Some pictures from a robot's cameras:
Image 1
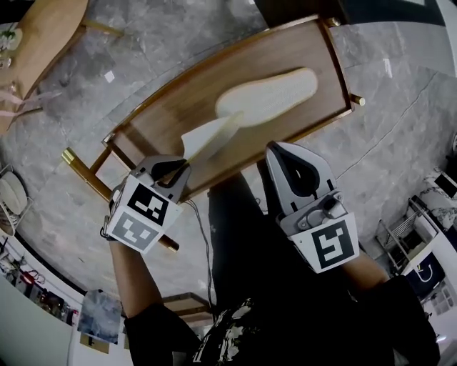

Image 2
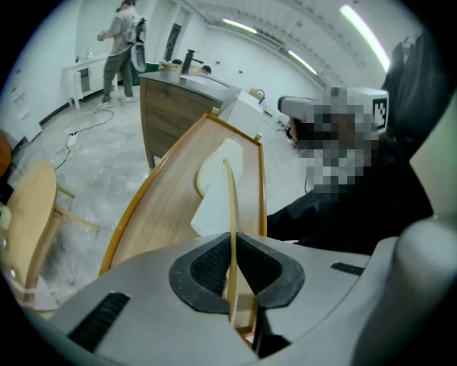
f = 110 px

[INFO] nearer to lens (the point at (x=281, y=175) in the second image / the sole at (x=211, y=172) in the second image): the sole at (x=211, y=172) in the second image
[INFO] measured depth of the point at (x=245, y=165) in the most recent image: 375 millimetres
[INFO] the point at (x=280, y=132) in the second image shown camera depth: 3616 millimetres
